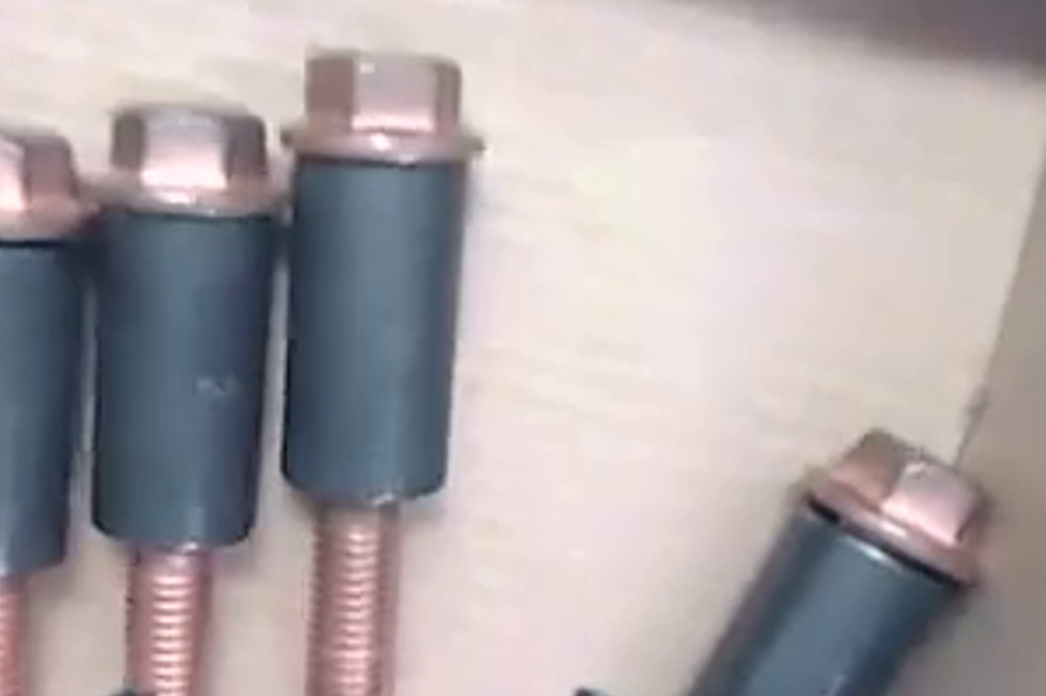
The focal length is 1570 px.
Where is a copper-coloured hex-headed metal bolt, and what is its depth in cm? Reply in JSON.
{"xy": [383, 145], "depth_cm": 15.3}
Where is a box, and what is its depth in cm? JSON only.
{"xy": [904, 22], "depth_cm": 17.1}
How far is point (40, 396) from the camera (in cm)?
16.2
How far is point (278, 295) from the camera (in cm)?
16.9
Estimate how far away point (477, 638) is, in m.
0.19
